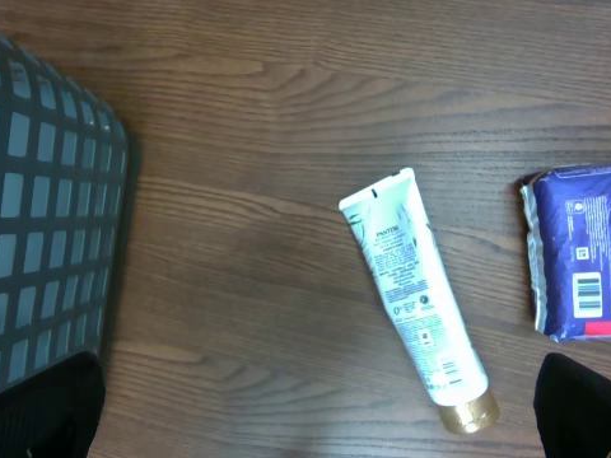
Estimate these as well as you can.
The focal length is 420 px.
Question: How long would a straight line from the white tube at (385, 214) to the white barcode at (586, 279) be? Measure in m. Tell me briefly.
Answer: Roughly 0.15 m in a straight line.

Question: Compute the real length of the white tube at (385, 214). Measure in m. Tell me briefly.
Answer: close to 0.21 m

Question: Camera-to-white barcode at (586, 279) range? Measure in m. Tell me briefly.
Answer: Approximately 0.30 m.

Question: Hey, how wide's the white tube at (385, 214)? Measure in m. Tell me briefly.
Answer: About 0.05 m, judging by the image.

